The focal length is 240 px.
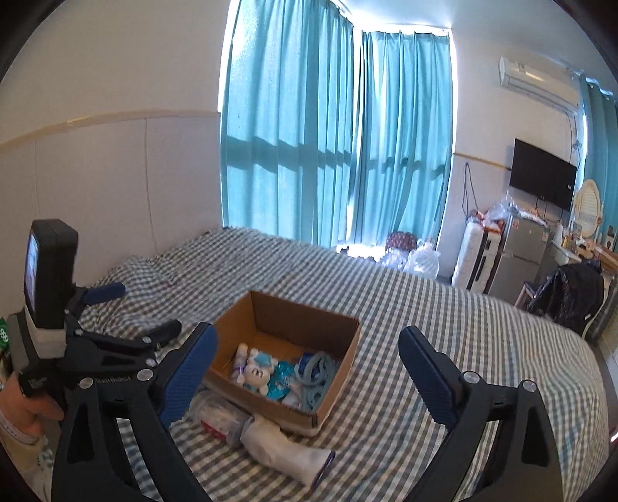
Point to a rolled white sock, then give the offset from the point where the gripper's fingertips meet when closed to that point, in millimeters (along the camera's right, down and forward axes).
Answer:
(282, 440), offset (-35, 203, 120)

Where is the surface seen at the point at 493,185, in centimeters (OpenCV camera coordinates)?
(162.0, -64.8, 154.5)

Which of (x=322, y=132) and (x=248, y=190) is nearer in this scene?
(x=248, y=190)

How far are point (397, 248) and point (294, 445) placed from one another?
2110 mm

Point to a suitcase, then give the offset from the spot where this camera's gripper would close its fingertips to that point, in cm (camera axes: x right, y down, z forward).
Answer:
(476, 258), offset (128.9, -4.2, 137.2)

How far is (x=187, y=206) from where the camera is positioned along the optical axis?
812 mm

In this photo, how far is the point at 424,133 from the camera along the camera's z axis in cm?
182.9

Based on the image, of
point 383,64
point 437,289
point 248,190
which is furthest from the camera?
point 383,64

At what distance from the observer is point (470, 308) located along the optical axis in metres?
0.49

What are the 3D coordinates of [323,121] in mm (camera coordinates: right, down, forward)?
(110, -993, 1504)

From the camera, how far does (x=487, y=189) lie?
1.59m

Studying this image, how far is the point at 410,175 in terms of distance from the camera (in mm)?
2067

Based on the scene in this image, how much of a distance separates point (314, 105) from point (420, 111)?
1162 millimetres

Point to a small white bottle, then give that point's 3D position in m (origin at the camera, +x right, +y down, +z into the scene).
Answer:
[241,358], at (-0.125, 0.184, 0.404)

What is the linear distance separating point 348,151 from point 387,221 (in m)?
0.81

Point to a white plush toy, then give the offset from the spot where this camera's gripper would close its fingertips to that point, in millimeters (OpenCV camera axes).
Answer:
(257, 372), offset (-85, 147, 224)

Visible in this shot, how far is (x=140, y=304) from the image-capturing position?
49.6cm

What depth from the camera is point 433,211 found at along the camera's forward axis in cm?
206.4

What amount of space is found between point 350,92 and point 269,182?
133.9cm

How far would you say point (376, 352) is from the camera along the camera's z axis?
43.9cm

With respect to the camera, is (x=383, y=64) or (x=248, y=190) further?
(x=383, y=64)

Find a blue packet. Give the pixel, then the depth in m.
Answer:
(283,376), 0.381 m

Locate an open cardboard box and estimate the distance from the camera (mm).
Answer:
(282, 305), 433 mm
